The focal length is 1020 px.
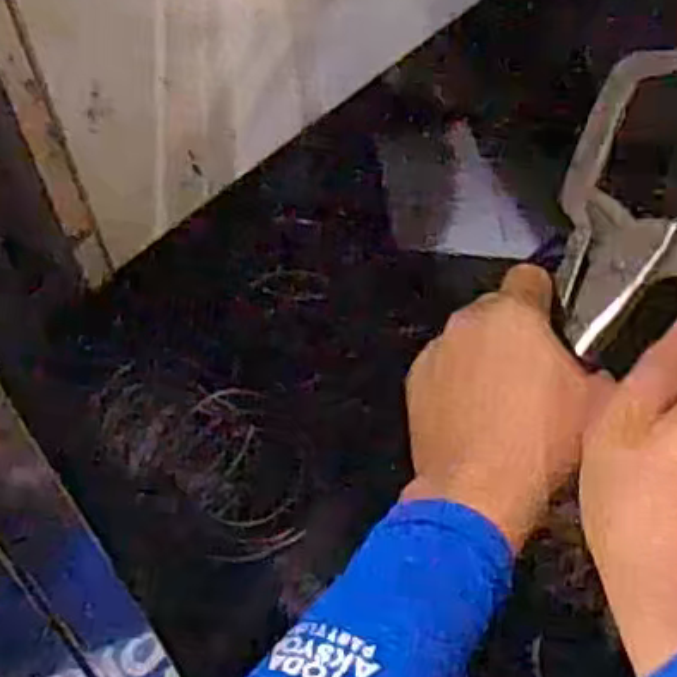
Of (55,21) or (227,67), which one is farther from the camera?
(227,67)

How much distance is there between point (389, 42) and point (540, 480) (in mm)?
349

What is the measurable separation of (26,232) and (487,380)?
0.237 metres

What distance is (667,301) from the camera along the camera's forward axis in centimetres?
46.8

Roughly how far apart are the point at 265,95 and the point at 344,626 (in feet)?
1.075

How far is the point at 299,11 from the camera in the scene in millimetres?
590

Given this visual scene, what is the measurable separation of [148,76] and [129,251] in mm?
99

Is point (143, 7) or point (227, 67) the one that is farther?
point (227, 67)

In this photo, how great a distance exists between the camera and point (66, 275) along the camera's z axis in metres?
0.538

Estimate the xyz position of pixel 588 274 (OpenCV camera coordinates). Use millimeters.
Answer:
(124, -32, 502)

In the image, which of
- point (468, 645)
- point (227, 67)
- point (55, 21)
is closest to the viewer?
point (468, 645)

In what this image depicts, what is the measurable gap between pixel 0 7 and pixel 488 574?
12.59 inches

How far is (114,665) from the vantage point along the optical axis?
1.350ft

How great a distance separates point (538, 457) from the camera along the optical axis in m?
0.438

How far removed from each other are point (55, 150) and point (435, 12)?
1.007 feet

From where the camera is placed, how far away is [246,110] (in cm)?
59.2

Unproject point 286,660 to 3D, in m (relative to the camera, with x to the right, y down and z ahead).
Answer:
(-0.020, 0.121, 0.393)

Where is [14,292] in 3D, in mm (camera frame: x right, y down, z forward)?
(-162, -23, 516)

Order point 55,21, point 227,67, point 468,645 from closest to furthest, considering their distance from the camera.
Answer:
1. point 468,645
2. point 55,21
3. point 227,67

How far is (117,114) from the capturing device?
51.9cm

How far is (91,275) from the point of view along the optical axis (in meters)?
0.552

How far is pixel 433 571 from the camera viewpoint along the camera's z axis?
1.356 ft
